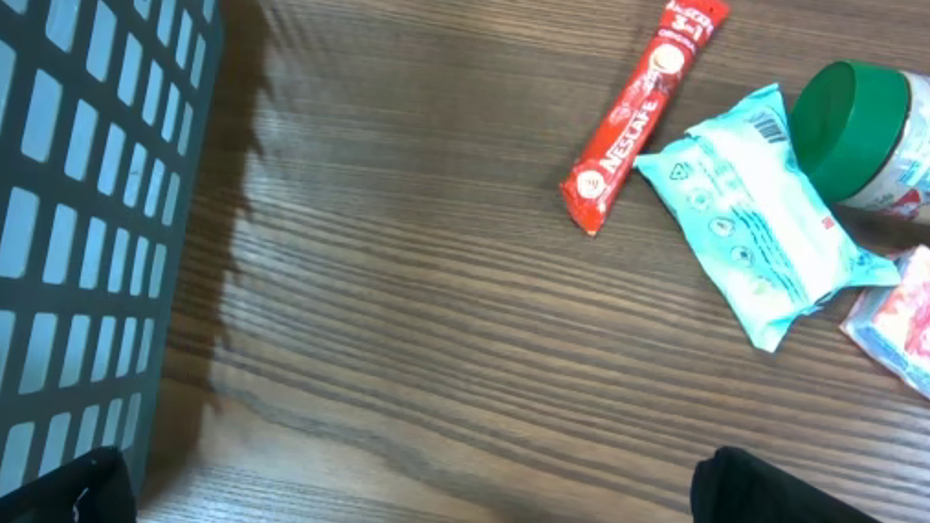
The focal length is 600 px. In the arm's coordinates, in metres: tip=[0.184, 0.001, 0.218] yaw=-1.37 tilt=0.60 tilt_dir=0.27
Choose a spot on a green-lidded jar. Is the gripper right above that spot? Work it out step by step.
Green-lidded jar: at (899, 133)
Where the gripper would land: (441, 390)
Offset right in the picture ~ 0.208 m
Offset up in the picture ~ 0.119 m
Picture right, in the arm's axes = (cos(yaw), sin(yaw)) = (cos(-1.37), sin(-1.37)) = (0.199, -0.980)
Picture up, in the arm's axes = (-sin(yaw), cos(yaw)) = (0.980, 0.199)
Move = offset right * picture right + offset up * picture up = 0.208 * (0.199, -0.980) + 0.119 * (0.980, 0.199) = (0.158, -0.180) m
New position = tip + move = (0.184, 0.001) + (0.158, -0.180) = (0.342, -0.179) m
Distance to move = sqrt(0.158**2 + (-0.180)**2) = 0.240 m
Lined up (within 0.02 m)? 0.240 >= 0.02, so no
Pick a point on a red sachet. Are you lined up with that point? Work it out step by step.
Red sachet: at (696, 11)
Where the gripper would land: (441, 390)
Offset right in the picture ~ 0.144 m
Offset up in the picture ~ 0.211 m
Picture right, in the arm's axes = (cos(yaw), sin(yaw)) = (cos(-1.37), sin(-1.37)) = (0.199, -0.980)
Picture up, in the arm's axes = (-sin(yaw), cos(yaw)) = (0.980, 0.199)
Move = offset right * picture right + offset up * picture up = 0.144 * (0.199, -0.980) + 0.211 * (0.980, 0.199) = (0.235, -0.099) m
New position = tip + move = (0.184, 0.001) + (0.235, -0.099) = (0.419, -0.098) m
Distance to move = sqrt(0.235**2 + (-0.099)**2) = 0.255 m
Lined up (within 0.02 m)? 0.255 >= 0.02, so no
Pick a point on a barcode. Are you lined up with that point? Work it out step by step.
Barcode: at (763, 122)
Where the gripper would land: (441, 390)
Offset right in the picture ~ 0.165 m
Offset up in the picture ~ 0.137 m
Picture right, in the arm's axes = (cos(yaw), sin(yaw)) = (cos(-1.37), sin(-1.37)) = (0.199, -0.980)
Picture up, in the arm's axes = (-sin(yaw), cos(yaw)) = (0.980, 0.199)
Move = offset right * picture right + offset up * picture up = 0.165 * (0.199, -0.980) + 0.137 * (0.980, 0.199) = (0.167, -0.134) m
New position = tip + move = (0.184, 0.001) + (0.167, -0.134) = (0.351, -0.133) m
Distance to move = sqrt(0.167**2 + (-0.134)**2) = 0.214 m
Lined up (within 0.02 m)? 0.214 >= 0.02, so no
